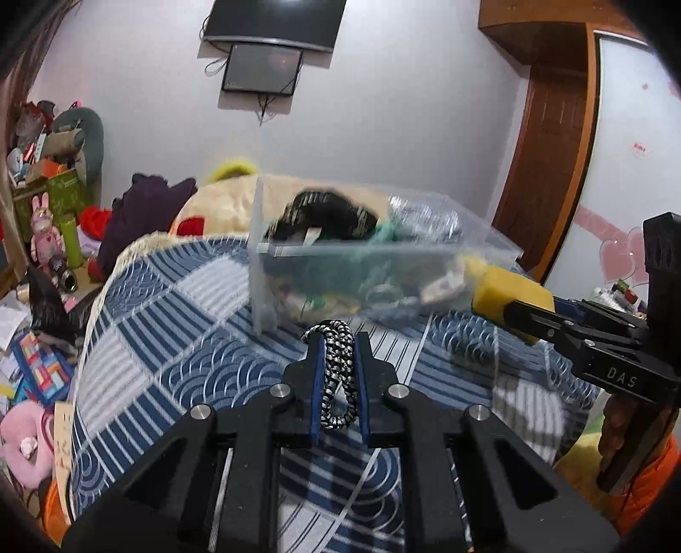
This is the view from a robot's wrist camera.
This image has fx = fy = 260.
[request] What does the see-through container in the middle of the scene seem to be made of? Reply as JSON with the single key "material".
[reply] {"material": "plastic"}
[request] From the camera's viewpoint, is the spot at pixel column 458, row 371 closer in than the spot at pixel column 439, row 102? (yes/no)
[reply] Yes
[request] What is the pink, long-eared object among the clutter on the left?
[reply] A toy rabbit
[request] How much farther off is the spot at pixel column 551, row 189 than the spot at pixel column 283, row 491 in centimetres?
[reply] 136.3
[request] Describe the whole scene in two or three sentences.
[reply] A cluttered room is seen from behind a black gripper, which holds a looped black-and-white cord. In front of it, a clear container full of assorted items sits on a blue and white patterned cloth, and another black gripper at the right holds a yellow block-like object. Toys and other belongings are piled up at the left, and dark screens hang on the pale wall behind.
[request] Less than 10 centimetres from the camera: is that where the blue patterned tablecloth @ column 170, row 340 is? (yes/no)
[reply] No
